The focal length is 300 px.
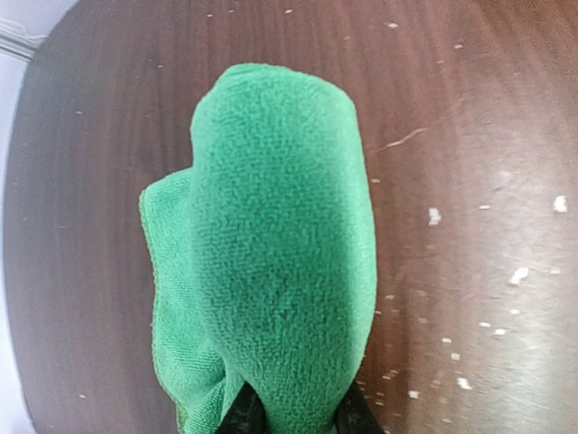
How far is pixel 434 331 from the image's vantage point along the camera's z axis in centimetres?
10.4

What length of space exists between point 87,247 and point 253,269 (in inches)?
7.74

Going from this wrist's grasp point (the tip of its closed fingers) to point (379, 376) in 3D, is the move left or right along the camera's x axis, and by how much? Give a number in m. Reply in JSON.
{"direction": "right", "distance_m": 0.033}

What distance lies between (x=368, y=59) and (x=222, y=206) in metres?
0.098

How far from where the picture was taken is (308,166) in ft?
0.232

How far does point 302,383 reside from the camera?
6.8 cm

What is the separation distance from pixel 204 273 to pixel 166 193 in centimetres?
8.7

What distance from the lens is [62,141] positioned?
0.231 meters

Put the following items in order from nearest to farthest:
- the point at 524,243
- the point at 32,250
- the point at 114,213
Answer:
the point at 524,243 < the point at 114,213 < the point at 32,250

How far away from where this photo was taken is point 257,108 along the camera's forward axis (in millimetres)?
70

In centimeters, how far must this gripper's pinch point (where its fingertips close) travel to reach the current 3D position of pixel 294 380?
3.0

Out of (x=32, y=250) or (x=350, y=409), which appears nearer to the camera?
(x=350, y=409)

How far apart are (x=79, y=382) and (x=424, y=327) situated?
284 millimetres

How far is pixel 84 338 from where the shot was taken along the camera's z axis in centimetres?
19.7

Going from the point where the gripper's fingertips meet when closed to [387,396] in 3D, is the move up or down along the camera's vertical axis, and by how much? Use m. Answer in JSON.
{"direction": "down", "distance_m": 0.018}

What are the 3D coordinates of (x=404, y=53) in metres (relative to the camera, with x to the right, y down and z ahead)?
(0.047, -0.075, 0.113)

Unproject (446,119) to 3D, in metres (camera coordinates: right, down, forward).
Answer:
(0.060, -0.042, 0.106)

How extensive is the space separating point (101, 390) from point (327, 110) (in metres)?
0.259

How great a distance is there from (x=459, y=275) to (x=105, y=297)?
215mm

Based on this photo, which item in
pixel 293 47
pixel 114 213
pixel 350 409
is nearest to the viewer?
pixel 350 409

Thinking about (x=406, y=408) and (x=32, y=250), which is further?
(x=32, y=250)

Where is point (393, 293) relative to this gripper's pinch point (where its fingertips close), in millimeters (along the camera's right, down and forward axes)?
(36, -27, 18)

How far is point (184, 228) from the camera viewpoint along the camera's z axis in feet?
0.445

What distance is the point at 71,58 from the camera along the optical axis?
25.3 cm

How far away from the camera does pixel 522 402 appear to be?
86 millimetres

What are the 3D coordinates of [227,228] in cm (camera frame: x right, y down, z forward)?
(-1.6, 0.0, 7.0)
